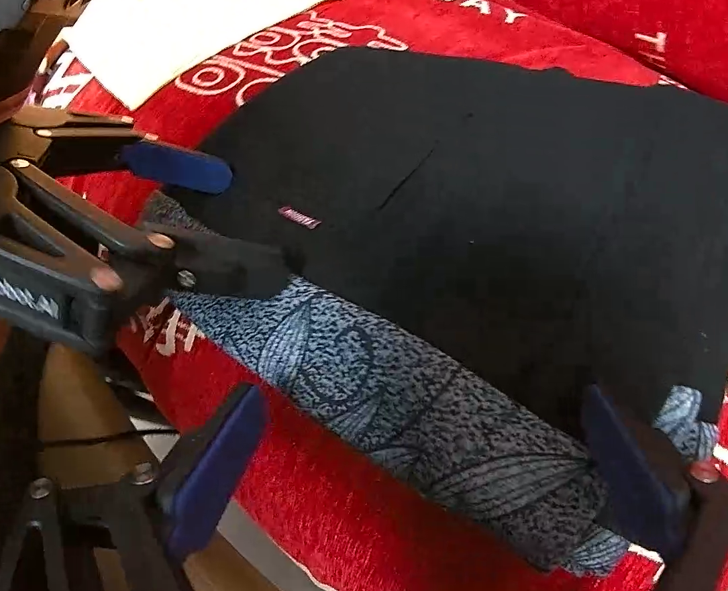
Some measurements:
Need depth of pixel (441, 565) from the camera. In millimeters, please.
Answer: Approx. 145 mm
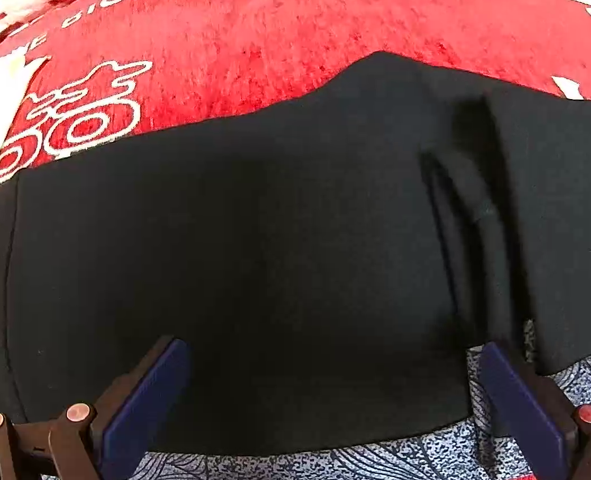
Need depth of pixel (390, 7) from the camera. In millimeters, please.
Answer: Approx. 221 mm
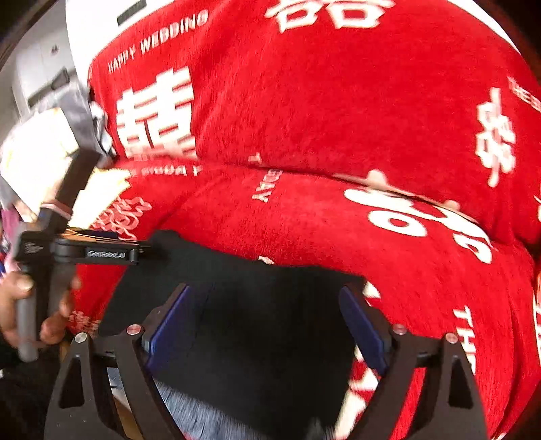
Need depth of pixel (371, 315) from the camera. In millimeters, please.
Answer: Approx. 80 mm
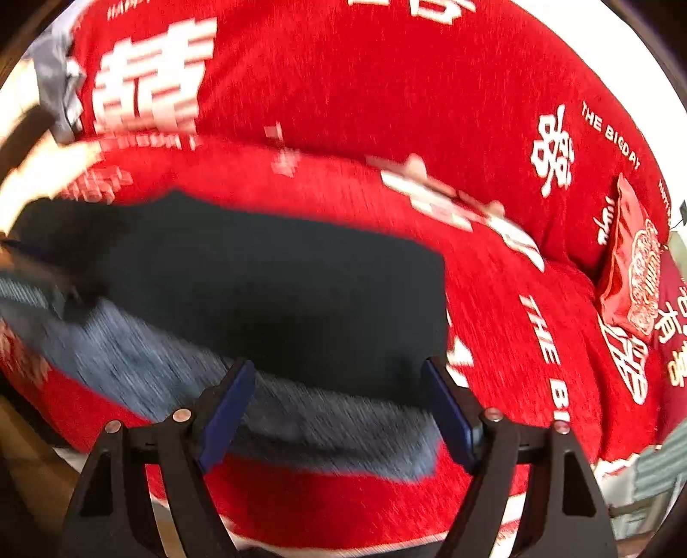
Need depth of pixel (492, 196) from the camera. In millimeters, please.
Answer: Approx. 430 mm
